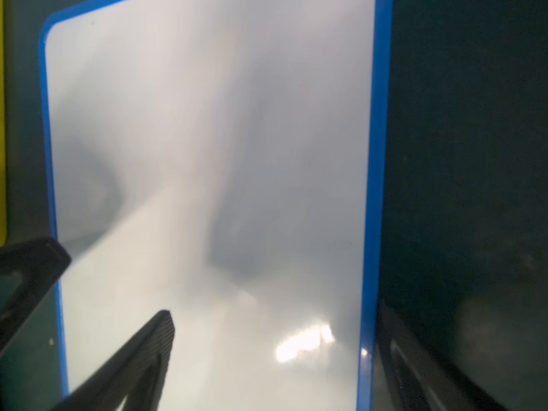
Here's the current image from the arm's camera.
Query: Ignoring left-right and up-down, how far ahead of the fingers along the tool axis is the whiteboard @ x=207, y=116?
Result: 2.2 inches
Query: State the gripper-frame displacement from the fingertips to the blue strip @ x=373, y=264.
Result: 1.7 inches right, 0.9 inches up, 0.4 inches forward
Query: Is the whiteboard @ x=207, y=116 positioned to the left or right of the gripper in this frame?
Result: left
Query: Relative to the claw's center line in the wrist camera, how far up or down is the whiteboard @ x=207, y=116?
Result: 2.7 inches up
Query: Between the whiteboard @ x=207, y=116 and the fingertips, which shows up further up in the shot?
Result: the whiteboard @ x=207, y=116
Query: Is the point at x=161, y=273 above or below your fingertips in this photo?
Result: above
